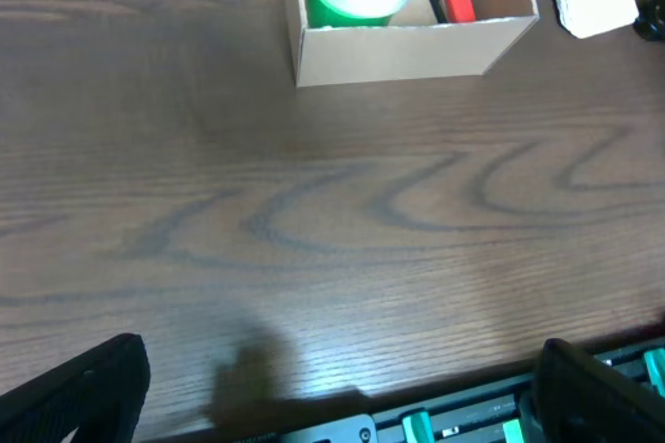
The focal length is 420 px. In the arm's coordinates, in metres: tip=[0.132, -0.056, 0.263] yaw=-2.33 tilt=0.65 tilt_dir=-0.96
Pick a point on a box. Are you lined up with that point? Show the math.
Box: pixel (349, 55)
Spot straight below the gripper: (288, 306)
Offset right in the picture ≈ 0.041 m
Offset up in the picture ≈ 0.203 m
Picture right, in the arm's axes = (cos(yaw), sin(yaw)) = (cos(-2.33), sin(-2.33)) = (-0.688, -0.725)
Picture up, in the arm's axes = (-sin(yaw), cos(yaw)) = (0.725, -0.688)
Move = offset right · picture right + offset up · picture up = 0.041 · (-0.688, -0.725) + 0.203 · (0.725, -0.688) = (0.119, -0.169) m
Goal = tip + move = (0.132, -0.056) + (0.119, -0.169) = (0.251, -0.225) m
Distance to move = √(0.119² + (-0.169)²) = 0.207 m
Lined up (within 0.02 m)? 0.207 ≥ 0.02, so no
